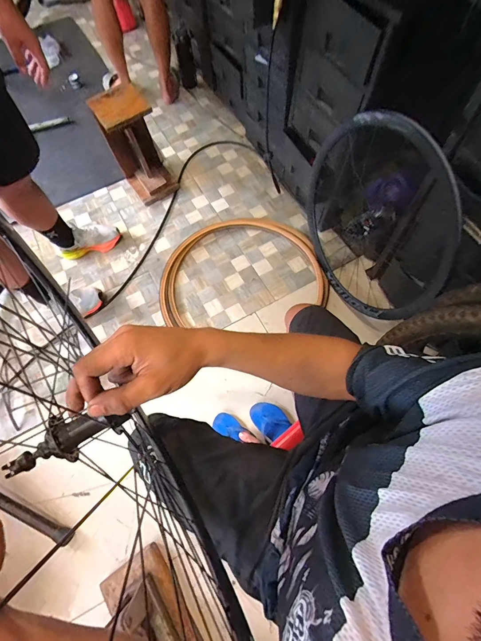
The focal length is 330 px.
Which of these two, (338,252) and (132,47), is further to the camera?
(132,47)

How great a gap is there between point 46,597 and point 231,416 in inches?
28.67

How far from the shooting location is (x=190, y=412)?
1126 millimetres

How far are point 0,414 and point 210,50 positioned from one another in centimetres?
194.7

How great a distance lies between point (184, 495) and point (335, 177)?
3.583 feet

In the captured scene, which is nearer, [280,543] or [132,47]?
[280,543]

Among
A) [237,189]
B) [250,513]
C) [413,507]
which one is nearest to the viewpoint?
[413,507]

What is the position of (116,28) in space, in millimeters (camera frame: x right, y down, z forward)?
(-573, -1357, 1508)

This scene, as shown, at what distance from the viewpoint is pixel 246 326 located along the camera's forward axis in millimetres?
1261

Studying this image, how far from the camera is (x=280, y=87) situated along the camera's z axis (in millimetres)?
1235

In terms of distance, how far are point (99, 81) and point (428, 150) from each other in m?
1.95

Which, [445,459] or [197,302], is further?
[197,302]

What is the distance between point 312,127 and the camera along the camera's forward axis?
118.1 cm

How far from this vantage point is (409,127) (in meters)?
0.76

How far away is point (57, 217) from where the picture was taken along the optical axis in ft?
4.08

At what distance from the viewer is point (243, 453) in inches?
24.69

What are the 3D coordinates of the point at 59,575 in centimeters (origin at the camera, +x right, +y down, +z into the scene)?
(-54.4, 76.6, 97.6)

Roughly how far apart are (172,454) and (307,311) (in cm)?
43.1

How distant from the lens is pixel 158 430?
62.1cm

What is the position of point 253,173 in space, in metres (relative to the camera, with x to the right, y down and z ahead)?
(0.062, -0.723, 1.604)

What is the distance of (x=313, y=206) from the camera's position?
4.229 feet

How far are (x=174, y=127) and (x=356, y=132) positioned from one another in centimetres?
113.2

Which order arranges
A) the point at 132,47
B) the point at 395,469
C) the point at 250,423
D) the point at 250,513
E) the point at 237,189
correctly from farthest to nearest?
the point at 132,47 → the point at 237,189 → the point at 250,423 → the point at 250,513 → the point at 395,469
